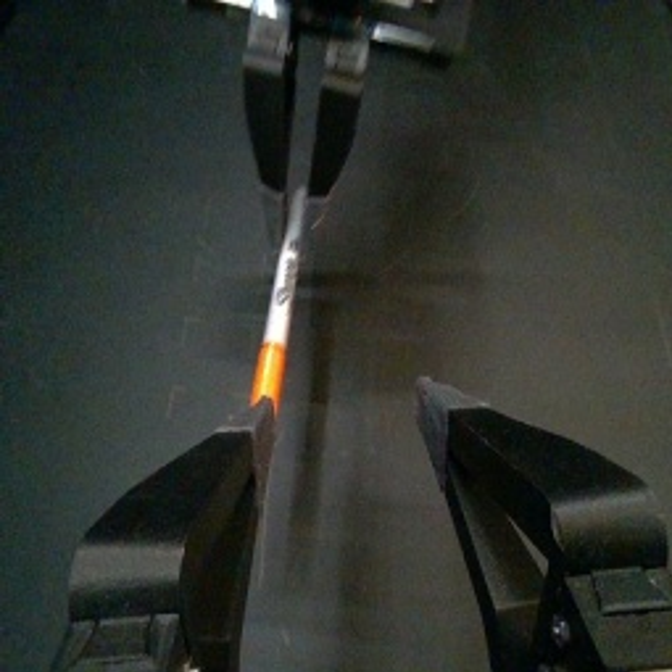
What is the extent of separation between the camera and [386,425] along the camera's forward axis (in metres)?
0.275

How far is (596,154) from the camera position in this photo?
353 millimetres

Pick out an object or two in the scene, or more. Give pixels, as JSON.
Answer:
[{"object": "cap", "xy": [267, 378]}]

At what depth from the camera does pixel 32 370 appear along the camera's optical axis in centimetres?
28.8

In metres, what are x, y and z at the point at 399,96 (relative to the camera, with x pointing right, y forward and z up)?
(0.058, 0.380, 0.165)

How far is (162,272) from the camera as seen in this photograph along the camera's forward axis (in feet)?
1.030

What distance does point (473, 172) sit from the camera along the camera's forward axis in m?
0.347

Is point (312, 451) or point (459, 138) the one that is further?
point (459, 138)

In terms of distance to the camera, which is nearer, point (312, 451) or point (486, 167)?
point (312, 451)

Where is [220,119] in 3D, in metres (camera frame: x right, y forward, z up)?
(-0.103, 0.368, 0.144)

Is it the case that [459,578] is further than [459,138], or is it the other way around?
[459,138]

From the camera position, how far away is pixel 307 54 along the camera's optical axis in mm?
417

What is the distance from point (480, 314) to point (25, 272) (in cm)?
34.7

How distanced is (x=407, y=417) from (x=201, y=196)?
8.35 inches

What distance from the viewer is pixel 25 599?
240 millimetres

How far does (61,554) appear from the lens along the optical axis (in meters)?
0.247

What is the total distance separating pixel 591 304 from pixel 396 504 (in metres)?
0.186

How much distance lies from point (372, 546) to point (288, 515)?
0.054 m
